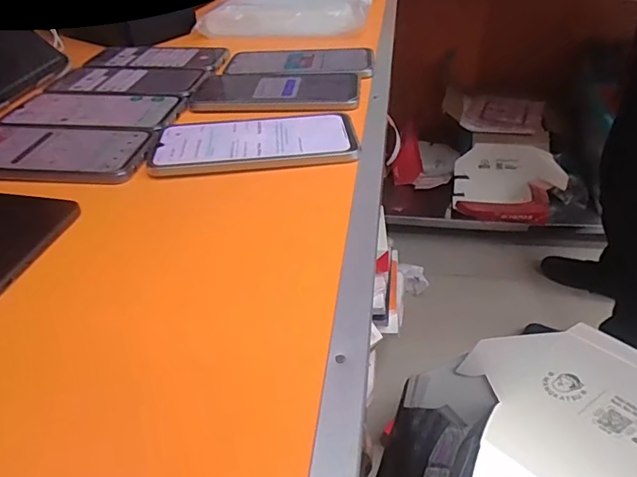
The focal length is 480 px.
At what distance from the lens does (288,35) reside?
0.645m

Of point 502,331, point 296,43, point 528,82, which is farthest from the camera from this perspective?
point 528,82

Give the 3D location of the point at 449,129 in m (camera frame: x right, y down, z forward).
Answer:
(0.507, -0.424, 1.872)

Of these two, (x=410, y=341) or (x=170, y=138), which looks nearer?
(x=170, y=138)

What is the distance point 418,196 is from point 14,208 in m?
1.496

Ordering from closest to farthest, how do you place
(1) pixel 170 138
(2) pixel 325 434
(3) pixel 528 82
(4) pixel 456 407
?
(2) pixel 325 434 → (1) pixel 170 138 → (4) pixel 456 407 → (3) pixel 528 82

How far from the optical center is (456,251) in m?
1.608

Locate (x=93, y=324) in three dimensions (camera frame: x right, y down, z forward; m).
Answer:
(-0.134, 0.051, 0.284)

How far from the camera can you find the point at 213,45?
63.1cm

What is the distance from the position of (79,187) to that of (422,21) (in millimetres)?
1768

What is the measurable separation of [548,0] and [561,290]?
0.964 metres

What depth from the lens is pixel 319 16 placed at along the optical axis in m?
0.666

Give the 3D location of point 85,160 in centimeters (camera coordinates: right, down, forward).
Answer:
(-18.8, -6.3, 38.7)

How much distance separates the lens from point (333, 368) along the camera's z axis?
231 mm

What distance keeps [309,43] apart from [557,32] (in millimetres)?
1418

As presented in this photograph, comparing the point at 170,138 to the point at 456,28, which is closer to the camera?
the point at 170,138

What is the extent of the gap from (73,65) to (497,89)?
1.682 meters

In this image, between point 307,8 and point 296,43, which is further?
point 307,8

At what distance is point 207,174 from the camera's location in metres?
0.375

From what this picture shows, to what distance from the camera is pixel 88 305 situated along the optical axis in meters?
0.293

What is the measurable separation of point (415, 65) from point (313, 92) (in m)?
1.444

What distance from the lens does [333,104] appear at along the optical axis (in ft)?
1.519

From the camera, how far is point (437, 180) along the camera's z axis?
5.401 ft
